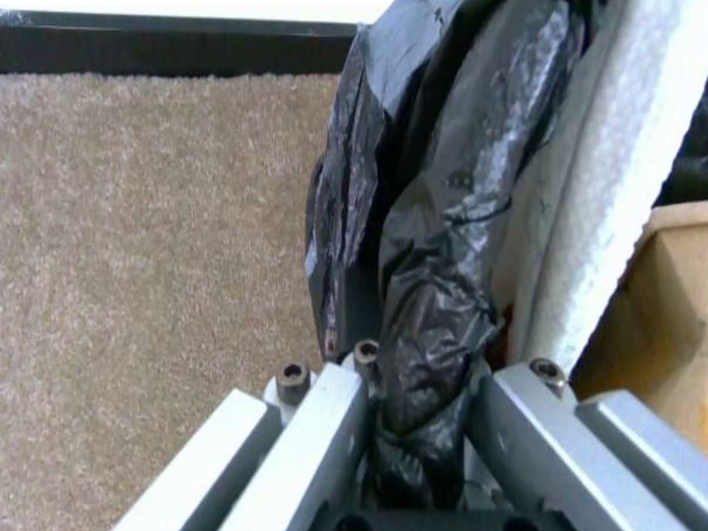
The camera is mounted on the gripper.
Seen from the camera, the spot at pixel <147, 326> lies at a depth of 0.316 meters.
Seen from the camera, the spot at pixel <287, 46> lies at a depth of 0.350 meters.
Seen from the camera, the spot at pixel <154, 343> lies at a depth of 0.315 meters.
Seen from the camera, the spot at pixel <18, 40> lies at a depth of 0.304 meters.
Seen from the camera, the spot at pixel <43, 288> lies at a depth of 0.305 meters.
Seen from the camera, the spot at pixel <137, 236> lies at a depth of 0.325 meters.
